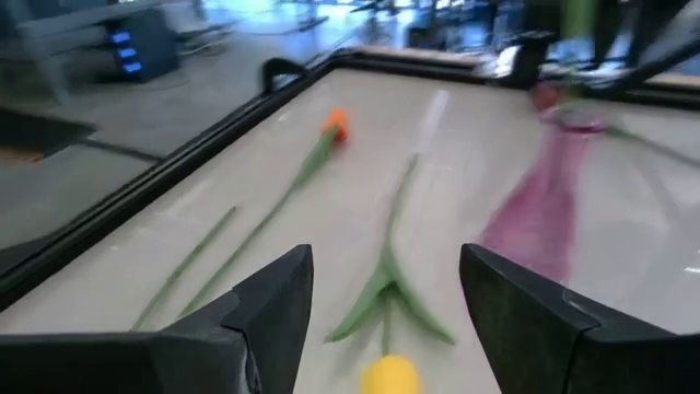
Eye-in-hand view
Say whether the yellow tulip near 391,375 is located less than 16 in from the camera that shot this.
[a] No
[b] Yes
b
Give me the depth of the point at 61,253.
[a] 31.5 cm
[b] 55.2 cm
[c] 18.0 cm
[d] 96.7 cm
a
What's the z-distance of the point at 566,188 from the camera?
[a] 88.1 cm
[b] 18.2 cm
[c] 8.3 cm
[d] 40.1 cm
d
